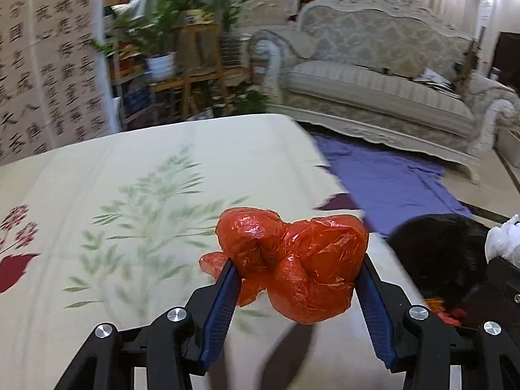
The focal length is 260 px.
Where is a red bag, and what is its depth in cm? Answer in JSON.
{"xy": [293, 262], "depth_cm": 10.5}
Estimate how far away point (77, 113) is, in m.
0.775
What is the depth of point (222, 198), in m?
0.266
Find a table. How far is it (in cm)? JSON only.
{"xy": [122, 184], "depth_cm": 27.1}
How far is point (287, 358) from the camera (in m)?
0.149
